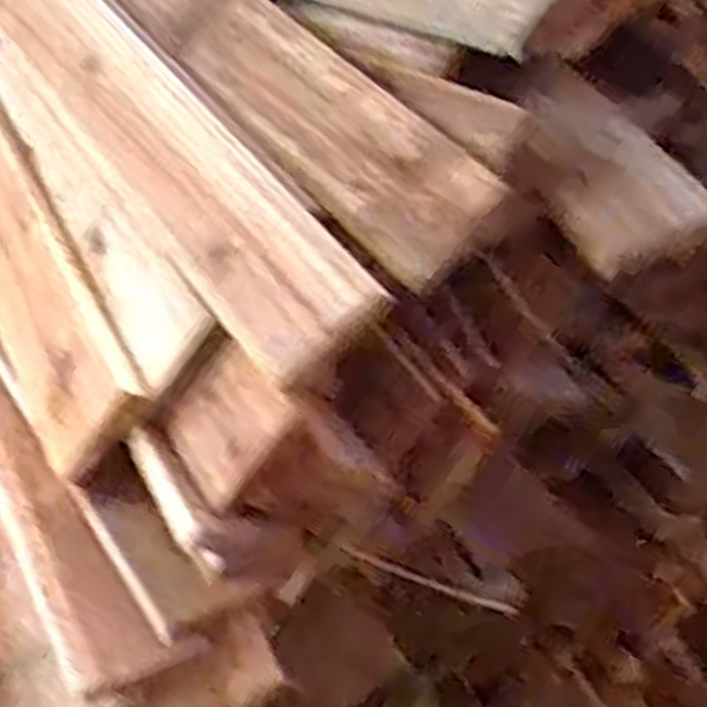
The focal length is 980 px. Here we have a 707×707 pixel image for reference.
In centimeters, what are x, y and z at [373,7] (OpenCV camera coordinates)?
(1.4, -24.6, 68.8)

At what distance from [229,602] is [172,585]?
0.040 m

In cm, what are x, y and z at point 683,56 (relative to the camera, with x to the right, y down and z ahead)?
(25.2, -22.6, 74.7)

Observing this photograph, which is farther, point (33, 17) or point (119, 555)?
point (33, 17)

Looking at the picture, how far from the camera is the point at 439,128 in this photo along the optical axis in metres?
0.617

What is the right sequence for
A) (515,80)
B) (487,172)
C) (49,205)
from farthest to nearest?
(49,205) > (515,80) > (487,172)

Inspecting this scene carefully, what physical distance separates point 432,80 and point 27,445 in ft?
1.242

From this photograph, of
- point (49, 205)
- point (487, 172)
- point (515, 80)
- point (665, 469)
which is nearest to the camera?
point (487, 172)

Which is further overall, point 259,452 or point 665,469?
point 665,469

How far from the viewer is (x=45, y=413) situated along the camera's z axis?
0.664 metres

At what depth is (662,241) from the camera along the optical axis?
602mm

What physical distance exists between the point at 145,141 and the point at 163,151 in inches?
0.79

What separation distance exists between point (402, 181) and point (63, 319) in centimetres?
25.5

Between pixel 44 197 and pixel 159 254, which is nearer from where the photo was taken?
pixel 159 254

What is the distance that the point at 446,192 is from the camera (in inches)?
23.32

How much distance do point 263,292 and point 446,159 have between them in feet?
0.455

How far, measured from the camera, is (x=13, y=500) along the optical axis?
66.6 cm

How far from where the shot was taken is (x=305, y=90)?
668mm

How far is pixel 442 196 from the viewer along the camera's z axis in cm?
59.2

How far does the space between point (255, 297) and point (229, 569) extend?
166mm

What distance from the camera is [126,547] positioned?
63.9cm

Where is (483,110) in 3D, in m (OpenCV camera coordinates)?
(0.082, -0.154, 0.617)

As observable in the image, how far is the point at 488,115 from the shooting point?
2.010ft
